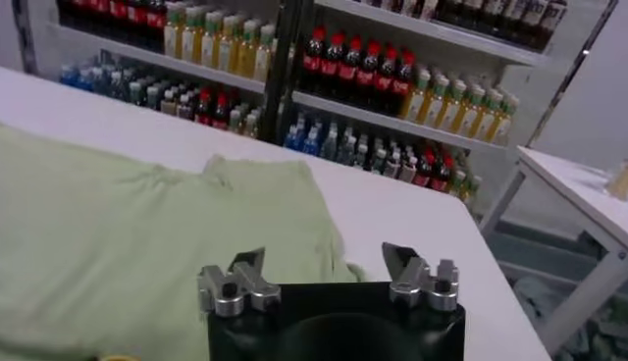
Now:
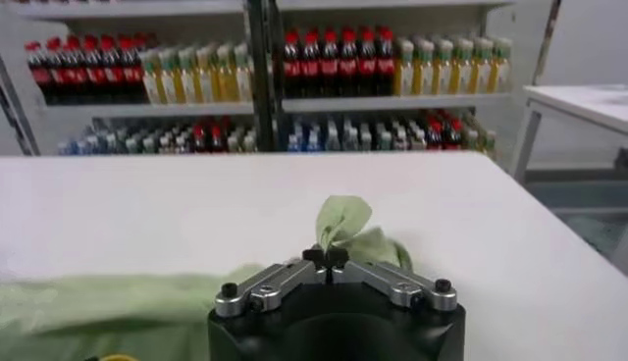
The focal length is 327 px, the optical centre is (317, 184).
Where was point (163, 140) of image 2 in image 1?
[167, 93]
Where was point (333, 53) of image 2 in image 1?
[354, 60]
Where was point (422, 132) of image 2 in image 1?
[415, 159]
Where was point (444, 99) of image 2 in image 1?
[443, 134]
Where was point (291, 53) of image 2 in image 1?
[315, 47]
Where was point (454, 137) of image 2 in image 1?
[443, 173]
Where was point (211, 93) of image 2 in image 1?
[227, 62]
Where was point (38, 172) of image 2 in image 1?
[43, 94]
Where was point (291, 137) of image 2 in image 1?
[292, 127]
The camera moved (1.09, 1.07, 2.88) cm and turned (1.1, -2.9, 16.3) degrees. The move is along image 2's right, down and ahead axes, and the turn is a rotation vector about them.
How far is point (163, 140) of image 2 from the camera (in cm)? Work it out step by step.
Match in image 1: (167, 93)
Lens distortion: small
Corrected for the turn = (167, 93) rotated by (-1.1, 2.9, -16.3) degrees = (169, 144)
Parallax in x = 169 − 163 = 6 px, too small to triangulate
Estimated depth ≈ 134.4 cm
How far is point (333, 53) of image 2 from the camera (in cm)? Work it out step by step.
Match in image 1: (354, 60)
Lens distortion: small
Corrected for the turn = (354, 60) rotated by (-1.1, 2.9, -16.3) degrees = (335, 59)
Parallax in y = 59 − 53 = 6 px, too small to triangulate
Estimated depth ≈ 120.3 cm
